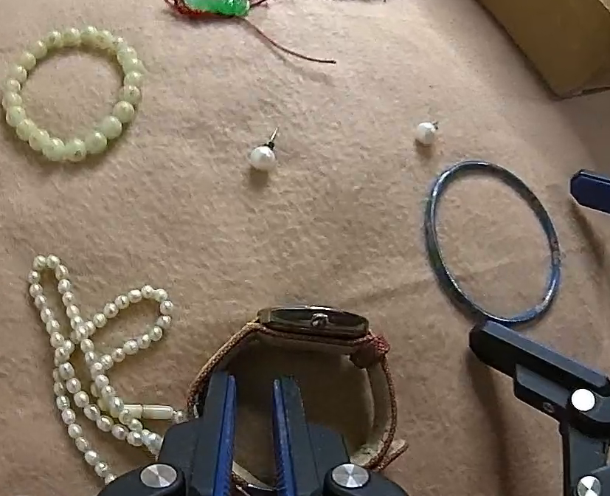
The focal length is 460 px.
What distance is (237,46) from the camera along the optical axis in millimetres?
173

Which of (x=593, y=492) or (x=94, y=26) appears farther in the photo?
(x=94, y=26)

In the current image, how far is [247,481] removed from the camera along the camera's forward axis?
0.362ft

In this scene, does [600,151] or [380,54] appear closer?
[380,54]

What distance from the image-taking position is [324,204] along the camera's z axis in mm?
157

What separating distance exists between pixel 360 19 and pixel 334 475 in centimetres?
19.7

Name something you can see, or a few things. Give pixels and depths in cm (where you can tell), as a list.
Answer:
- bead bracelet (73, 93)
- watch (315, 357): 13.8 cm
- pendant (215, 3): 17.6 cm

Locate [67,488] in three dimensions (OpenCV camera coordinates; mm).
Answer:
(-66, 68, 103)

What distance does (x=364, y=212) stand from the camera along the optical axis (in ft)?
0.53

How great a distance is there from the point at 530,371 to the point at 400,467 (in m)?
0.05

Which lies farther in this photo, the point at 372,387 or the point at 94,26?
the point at 94,26

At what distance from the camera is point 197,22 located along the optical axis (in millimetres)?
174

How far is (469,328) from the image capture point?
157mm

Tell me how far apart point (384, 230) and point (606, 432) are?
10.2cm

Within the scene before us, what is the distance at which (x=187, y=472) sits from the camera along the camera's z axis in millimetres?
78

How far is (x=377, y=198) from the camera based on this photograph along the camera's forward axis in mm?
164

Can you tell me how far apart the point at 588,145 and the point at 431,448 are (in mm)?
194

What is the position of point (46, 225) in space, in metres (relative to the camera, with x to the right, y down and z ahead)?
(-0.082, -0.008, 0.128)
